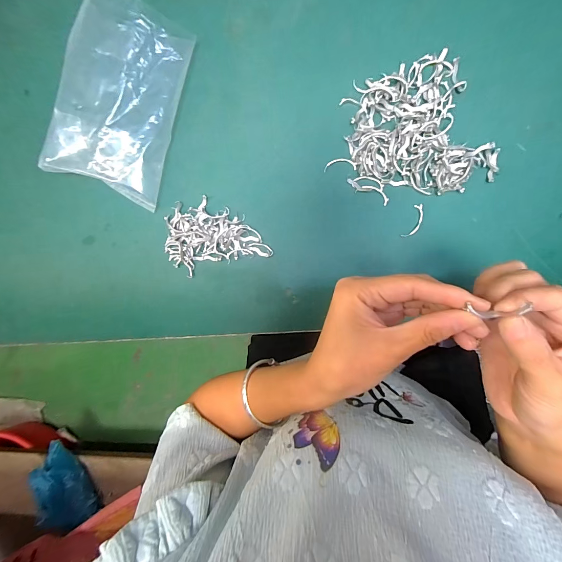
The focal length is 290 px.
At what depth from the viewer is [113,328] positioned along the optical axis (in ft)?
1.238

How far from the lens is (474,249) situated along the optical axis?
0.307 meters

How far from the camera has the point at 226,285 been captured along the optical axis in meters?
0.351

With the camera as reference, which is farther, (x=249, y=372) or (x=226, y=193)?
(x=226, y=193)

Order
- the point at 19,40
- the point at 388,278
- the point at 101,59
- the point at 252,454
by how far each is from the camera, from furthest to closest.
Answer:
the point at 19,40
the point at 101,59
the point at 252,454
the point at 388,278

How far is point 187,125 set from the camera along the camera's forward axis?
33.6cm

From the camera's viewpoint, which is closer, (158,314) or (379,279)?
(379,279)

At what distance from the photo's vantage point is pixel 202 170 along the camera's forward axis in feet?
1.122

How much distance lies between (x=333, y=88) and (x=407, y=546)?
394 millimetres

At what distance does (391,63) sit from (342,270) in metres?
0.220

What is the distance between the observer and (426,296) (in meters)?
0.175

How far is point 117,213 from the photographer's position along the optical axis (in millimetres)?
362

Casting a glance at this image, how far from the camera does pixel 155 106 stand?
0.319m

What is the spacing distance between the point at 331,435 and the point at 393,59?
1.202ft

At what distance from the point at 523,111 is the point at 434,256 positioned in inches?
6.41

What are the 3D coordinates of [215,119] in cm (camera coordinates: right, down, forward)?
(-7.5, -18.5, 33.4)

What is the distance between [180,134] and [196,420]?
31.4cm

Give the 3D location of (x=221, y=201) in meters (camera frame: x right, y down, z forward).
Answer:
(-0.070, -0.093, 0.344)

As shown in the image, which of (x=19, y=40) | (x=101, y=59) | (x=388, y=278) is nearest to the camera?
(x=388, y=278)

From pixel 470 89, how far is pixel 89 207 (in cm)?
45.1

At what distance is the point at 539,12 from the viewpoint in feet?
0.930

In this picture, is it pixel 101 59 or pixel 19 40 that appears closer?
pixel 101 59

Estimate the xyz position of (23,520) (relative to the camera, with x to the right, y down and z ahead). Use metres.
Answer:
(-1.013, 0.942, 1.148)
